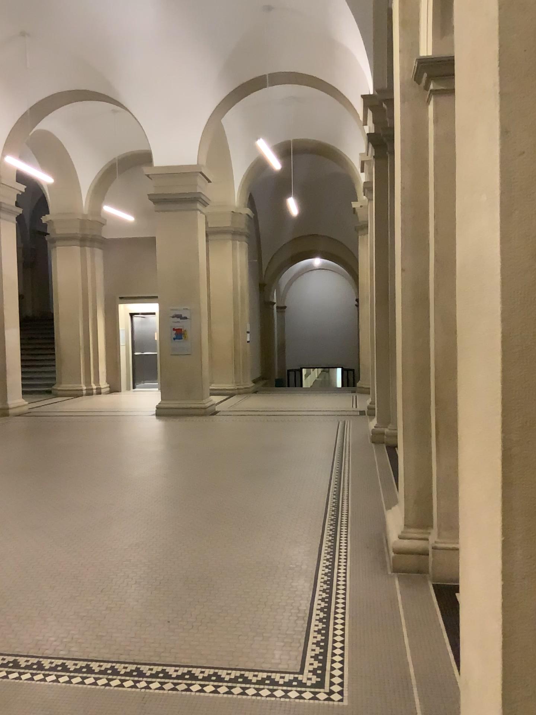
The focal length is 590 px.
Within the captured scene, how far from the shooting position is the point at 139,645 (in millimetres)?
2971

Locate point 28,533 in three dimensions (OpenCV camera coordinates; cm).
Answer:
(-183, 140, 453)

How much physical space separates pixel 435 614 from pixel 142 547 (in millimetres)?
2105

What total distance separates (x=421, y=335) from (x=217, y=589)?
201cm

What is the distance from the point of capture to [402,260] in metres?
3.91

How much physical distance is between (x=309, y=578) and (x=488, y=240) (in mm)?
2904

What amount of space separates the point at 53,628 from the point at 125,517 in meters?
1.77

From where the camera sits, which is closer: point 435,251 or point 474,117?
point 474,117

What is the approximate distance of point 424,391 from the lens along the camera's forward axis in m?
3.77

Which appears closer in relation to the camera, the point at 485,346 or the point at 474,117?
the point at 485,346

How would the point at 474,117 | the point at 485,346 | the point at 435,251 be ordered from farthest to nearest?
the point at 435,251, the point at 474,117, the point at 485,346

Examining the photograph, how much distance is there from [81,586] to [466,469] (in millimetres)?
2977

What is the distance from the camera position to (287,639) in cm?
300

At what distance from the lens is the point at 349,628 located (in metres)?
3.10

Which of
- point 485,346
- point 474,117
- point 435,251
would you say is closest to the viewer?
point 485,346

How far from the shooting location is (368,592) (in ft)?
11.5

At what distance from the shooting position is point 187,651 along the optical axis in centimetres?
291

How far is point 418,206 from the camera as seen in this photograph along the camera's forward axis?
148 inches

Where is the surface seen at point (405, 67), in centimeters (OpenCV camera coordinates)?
(90, -185, 387)

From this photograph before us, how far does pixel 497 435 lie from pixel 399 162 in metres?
2.96

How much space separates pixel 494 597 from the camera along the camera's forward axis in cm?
133

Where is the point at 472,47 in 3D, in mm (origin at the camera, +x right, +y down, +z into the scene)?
(533, -786, 1542)
